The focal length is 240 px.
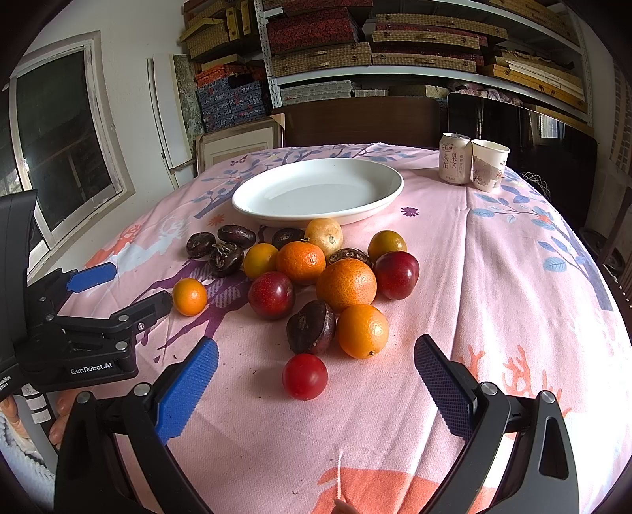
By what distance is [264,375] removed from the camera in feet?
0.52

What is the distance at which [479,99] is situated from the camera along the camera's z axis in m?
0.70

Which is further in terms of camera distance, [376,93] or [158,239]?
[376,93]

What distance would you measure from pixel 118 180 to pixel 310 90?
120.1 centimetres

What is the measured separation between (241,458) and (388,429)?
0.09 meters

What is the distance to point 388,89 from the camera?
1.02 metres

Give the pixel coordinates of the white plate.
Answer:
(316, 213)

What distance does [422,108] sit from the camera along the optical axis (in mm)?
904

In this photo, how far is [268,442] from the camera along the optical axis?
0.12 m

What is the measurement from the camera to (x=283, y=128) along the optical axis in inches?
45.01

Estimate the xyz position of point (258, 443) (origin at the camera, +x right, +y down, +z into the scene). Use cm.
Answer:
(-3.6, 10.6, 11.8)

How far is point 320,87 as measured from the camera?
103.4cm

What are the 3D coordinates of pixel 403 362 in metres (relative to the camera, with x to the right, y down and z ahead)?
(0.058, 0.063, 0.151)

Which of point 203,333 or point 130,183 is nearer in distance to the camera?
point 203,333

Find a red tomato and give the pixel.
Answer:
(305, 376)

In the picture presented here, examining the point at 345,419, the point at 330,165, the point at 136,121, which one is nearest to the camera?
the point at 345,419

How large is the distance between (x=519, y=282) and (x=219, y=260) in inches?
12.29

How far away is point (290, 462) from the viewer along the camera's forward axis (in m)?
0.11

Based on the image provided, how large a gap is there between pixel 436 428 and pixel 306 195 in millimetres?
354
